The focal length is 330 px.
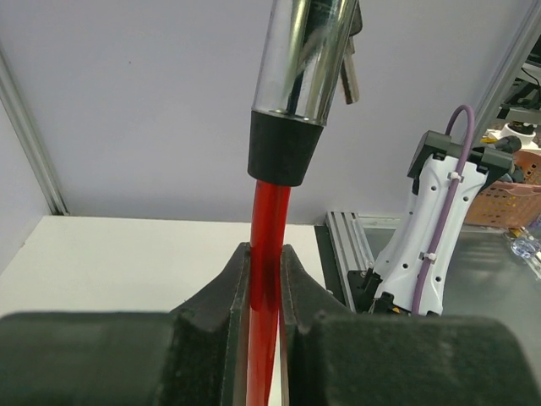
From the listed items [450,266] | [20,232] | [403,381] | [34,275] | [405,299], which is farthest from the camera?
[450,266]

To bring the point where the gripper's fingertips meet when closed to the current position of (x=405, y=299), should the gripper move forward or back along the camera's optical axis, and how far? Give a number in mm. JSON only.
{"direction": "forward", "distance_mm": 196}

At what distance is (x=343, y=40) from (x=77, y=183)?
91.4cm

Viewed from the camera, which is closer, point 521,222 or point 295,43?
point 295,43

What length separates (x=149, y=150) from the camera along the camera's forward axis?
0.786 m

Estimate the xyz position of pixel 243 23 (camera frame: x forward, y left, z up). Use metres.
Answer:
(0.615, 0.054, 0.347)

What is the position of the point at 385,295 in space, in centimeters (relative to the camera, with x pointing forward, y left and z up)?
(34.9, -12.1, -9.4)

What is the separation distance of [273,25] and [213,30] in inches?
24.15

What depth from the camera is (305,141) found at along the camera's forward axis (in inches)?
3.87

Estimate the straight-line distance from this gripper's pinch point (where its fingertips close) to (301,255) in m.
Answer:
0.671

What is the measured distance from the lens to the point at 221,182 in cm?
85.6

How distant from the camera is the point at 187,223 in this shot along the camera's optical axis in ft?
2.820

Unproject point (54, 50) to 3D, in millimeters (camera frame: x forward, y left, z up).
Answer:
(634, 426, 307)

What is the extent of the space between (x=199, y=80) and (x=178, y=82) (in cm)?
4.3

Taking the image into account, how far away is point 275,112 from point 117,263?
75.5 cm

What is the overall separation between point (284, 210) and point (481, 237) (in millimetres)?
999

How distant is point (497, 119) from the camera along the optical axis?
35.02 inches

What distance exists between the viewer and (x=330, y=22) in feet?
0.286

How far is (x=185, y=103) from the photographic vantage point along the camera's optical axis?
71.5 centimetres

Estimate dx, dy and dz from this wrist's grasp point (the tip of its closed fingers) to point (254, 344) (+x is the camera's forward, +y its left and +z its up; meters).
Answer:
(-0.020, 0.004, -0.036)

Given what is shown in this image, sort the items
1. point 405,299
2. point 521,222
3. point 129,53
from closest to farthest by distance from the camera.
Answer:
point 405,299 → point 129,53 → point 521,222

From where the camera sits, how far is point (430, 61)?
26.14 inches

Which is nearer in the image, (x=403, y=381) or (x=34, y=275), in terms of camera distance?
(x=403, y=381)

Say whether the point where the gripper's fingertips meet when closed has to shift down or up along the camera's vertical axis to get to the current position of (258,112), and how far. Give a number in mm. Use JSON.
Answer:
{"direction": "up", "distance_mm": 46}

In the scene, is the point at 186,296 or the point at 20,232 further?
the point at 20,232

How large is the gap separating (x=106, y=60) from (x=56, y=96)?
0.147 m

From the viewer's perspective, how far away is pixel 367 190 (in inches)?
35.02
